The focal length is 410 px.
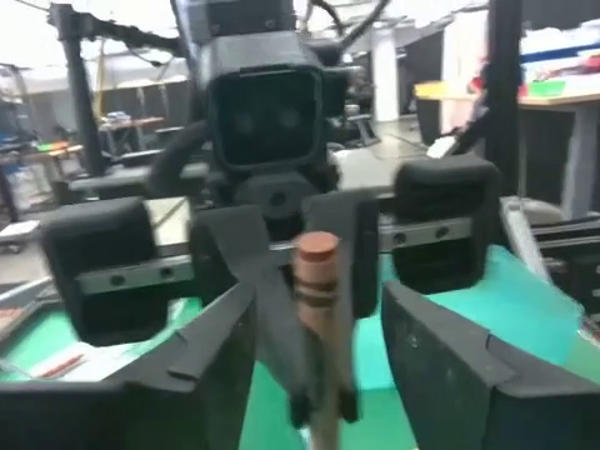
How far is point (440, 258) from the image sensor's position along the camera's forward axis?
7.95 inches

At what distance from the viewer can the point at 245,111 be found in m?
0.167

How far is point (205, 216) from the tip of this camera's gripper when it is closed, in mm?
60

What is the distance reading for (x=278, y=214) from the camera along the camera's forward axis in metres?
0.177

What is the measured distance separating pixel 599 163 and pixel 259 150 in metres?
2.429

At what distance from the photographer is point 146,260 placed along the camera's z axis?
0.169m

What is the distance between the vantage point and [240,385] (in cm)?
8.1

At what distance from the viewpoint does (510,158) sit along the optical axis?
1.945ft

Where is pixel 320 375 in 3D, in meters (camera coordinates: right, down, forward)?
(0.005, 0.039, 0.106)

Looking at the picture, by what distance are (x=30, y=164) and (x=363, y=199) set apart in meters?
4.600

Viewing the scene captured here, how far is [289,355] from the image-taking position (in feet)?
0.374

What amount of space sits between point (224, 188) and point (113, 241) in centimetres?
5.4

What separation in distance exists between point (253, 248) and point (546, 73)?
7.652 ft

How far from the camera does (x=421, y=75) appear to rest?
4317mm

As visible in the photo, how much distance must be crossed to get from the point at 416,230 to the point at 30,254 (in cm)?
411.8

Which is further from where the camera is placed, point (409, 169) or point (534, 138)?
point (534, 138)

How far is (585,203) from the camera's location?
215.0 cm

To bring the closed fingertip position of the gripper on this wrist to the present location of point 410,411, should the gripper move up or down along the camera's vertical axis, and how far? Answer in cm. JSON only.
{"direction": "down", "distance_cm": 2.0}

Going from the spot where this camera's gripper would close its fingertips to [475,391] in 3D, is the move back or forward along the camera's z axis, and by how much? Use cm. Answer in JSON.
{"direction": "back", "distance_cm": 4.6}

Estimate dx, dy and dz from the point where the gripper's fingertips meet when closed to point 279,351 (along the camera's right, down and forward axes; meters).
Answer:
(-0.012, 0.017, 0.007)

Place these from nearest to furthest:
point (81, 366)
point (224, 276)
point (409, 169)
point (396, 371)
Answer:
point (396, 371)
point (224, 276)
point (409, 169)
point (81, 366)

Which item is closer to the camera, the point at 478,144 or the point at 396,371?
the point at 396,371

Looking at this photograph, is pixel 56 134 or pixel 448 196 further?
pixel 56 134

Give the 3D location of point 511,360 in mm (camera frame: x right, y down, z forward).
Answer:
(34, 22, 66)

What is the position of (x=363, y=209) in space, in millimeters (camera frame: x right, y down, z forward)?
(24, -6, 155)

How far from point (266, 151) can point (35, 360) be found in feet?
1.641

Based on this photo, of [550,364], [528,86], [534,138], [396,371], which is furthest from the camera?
[534,138]
